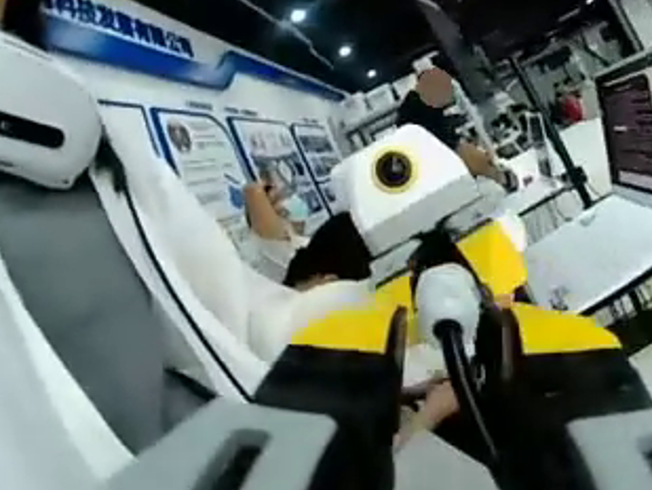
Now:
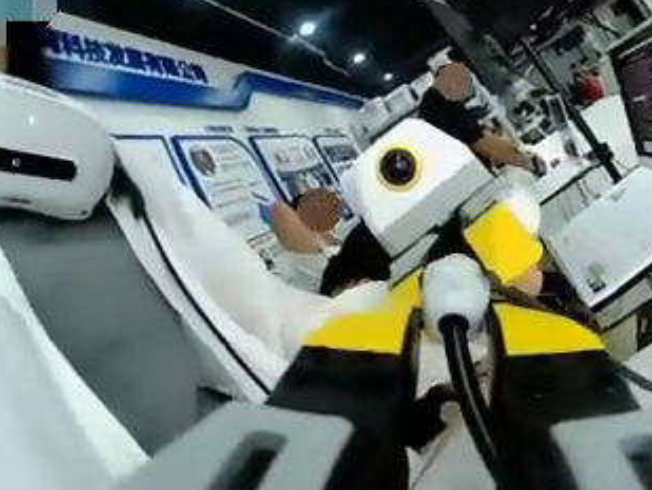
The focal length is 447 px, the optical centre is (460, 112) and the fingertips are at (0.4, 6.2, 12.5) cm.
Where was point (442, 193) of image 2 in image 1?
[433, 200]
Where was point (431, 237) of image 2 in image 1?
[415, 242]
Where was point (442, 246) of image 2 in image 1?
[430, 253]
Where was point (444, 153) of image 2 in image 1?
[440, 162]
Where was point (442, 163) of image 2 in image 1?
[437, 172]
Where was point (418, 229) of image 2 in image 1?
[404, 232]
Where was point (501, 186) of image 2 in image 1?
[494, 204]
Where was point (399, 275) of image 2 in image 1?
[382, 276]
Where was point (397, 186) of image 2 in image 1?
[390, 188]
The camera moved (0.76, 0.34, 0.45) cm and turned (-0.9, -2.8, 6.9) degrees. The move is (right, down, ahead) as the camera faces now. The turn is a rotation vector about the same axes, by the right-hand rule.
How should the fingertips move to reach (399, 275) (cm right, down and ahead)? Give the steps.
Same point in image 1: (382, 276)
Lens distortion: too large to triangulate
Depth by eye ≈ 22.8 cm
Right of the camera ≈ -3.2 cm
Down from the camera ≈ 8.8 cm
Offset = (right, down, depth) - fingertips = (-3.2, 8.8, 22.8) - (0.4, 6.2, 12.5) = (-3.6, 2.6, 10.3) cm
Is that point where the fingertips would close? no
